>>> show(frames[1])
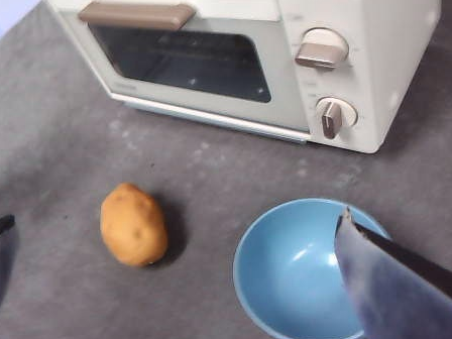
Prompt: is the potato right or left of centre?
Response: left

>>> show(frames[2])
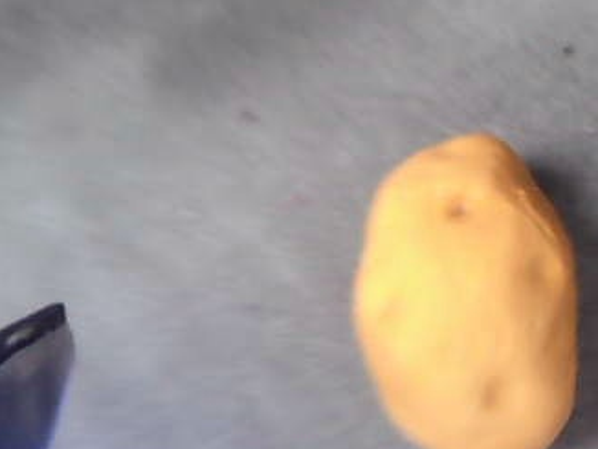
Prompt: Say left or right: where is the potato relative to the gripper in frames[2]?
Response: right

